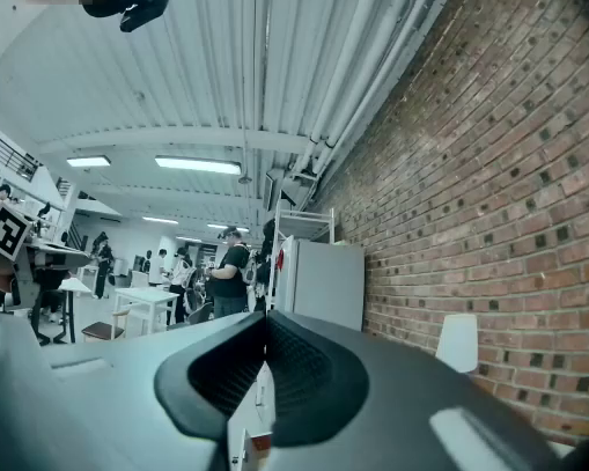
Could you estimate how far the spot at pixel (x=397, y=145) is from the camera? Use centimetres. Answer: 100.8
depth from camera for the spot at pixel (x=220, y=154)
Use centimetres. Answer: 224.4
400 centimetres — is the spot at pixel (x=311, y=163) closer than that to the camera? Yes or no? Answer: yes
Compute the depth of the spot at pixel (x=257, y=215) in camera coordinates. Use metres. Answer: 4.057
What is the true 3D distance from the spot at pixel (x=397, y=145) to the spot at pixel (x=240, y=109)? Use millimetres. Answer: 1542
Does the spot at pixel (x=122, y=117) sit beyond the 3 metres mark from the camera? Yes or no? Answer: no
